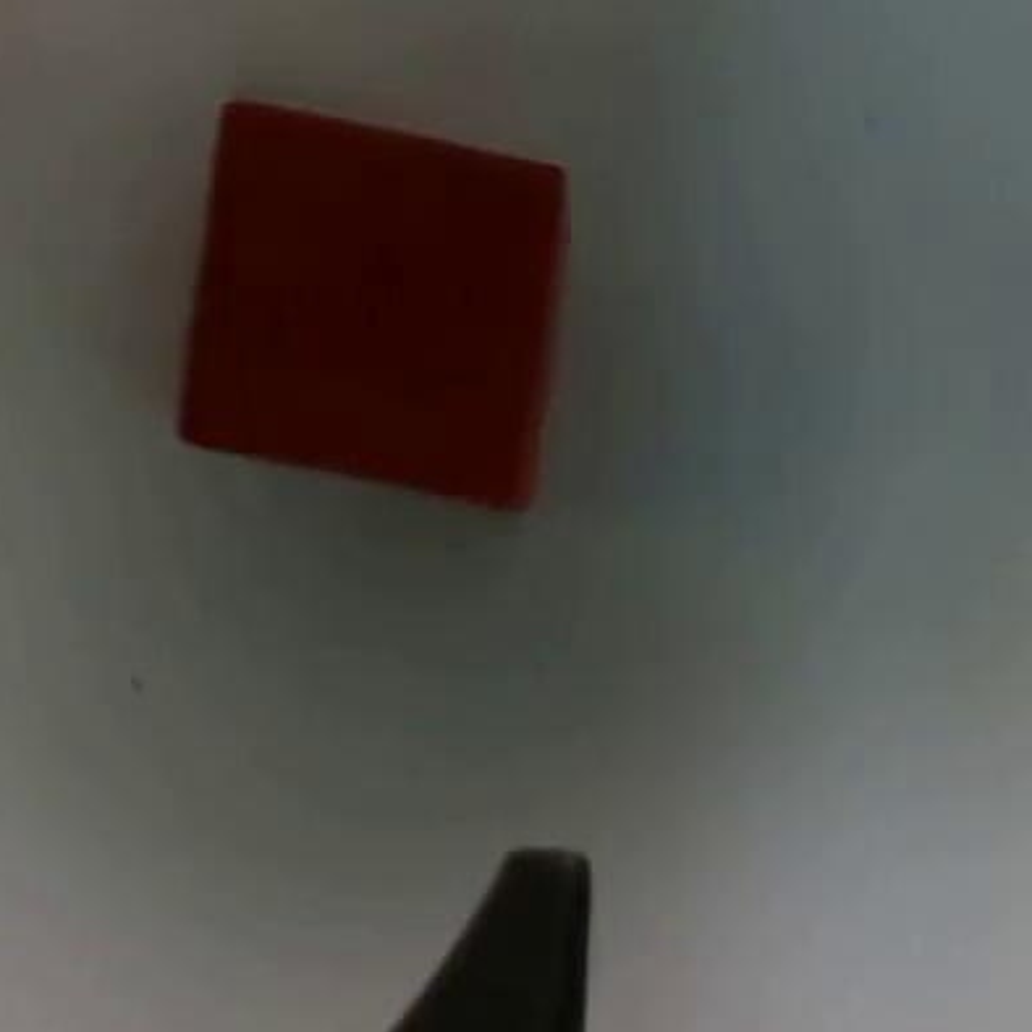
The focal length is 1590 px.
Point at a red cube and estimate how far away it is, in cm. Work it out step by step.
Pixel: (373, 339)
Opposite edges: (202, 280), (554, 331)
Span in the image = √((554 − 202)² + (331 − 280)²) = 356 px
True span ≈ 5.0 cm
Depth = focal length × true span / span in the image = 1590 × 5.0 / 356 = 22.3 cm
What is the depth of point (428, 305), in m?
0.224
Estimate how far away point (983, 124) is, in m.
0.277
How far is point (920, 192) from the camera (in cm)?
27.7
